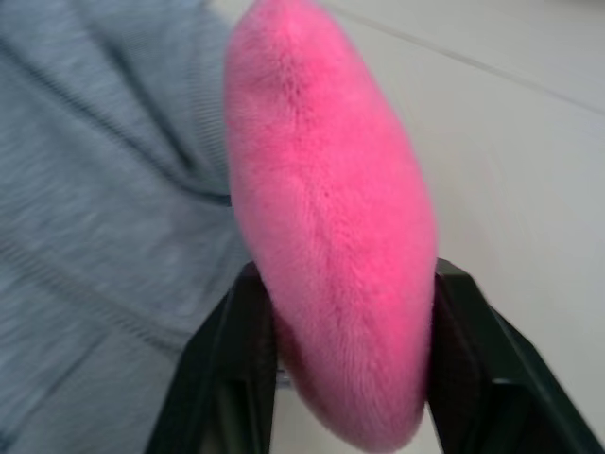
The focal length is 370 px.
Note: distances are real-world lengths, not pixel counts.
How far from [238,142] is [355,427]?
5.5 cm

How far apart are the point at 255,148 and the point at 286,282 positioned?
0.078 feet

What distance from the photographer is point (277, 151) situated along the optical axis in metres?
0.063

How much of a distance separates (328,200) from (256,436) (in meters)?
0.041

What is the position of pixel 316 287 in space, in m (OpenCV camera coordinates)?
(0.003, 0.010, 0.062)

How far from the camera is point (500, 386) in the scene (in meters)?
0.057

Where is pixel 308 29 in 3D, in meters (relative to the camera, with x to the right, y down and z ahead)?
(0.002, -0.034, 0.063)

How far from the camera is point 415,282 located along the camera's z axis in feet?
0.210

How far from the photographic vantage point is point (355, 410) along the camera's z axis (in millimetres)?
64

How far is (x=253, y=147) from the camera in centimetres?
6.5

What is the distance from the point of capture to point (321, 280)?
6.1cm

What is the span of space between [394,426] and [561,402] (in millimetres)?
26

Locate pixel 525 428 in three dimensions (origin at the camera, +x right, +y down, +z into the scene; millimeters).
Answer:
(35, 32, 58)

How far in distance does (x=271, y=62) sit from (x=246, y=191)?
22 mm

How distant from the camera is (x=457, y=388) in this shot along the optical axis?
60mm

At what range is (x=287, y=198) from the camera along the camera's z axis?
0.207ft

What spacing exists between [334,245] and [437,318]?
0.95 inches

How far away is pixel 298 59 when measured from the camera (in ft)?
0.203
